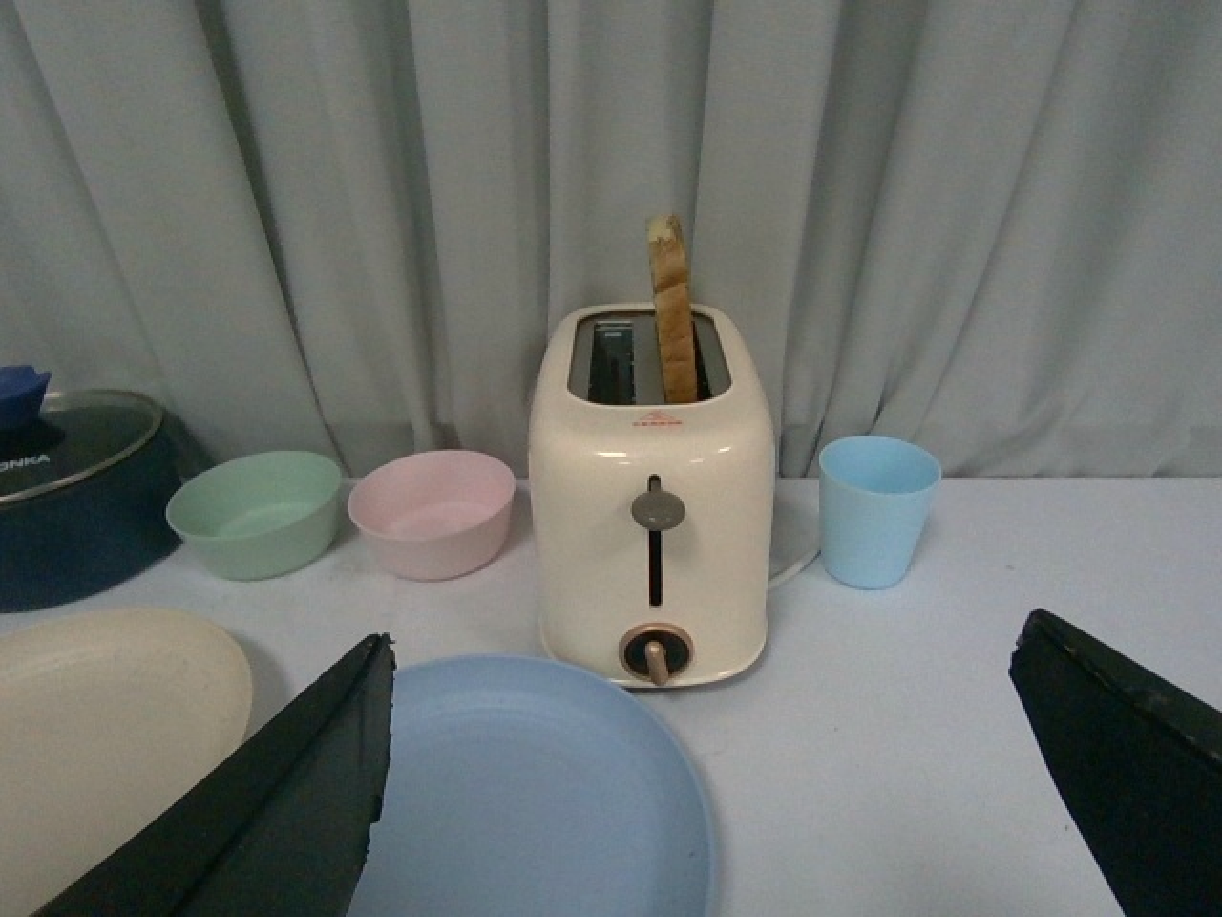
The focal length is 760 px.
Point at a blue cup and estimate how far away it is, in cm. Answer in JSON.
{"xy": [871, 524], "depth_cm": 47.5}
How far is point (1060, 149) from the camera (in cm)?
47.6
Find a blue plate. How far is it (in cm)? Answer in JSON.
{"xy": [545, 797], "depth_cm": 37.3}
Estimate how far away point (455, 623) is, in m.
0.491
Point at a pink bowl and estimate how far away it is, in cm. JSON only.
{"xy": [430, 511], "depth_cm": 59.4}
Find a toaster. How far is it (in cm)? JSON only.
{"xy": [652, 491], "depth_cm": 35.7}
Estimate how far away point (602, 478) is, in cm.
36.3
